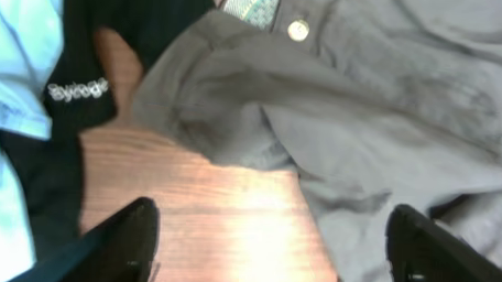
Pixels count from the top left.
Query: how far do the fingers have to go forward to get to the pale button seen at (299, 26)
Write numbers in words.
Result: Twenty-three centimetres.
Query: From the jaws, how far left or right is the pale button seen at (299, 26)? Write numbers in words.
Result: Two centimetres right.
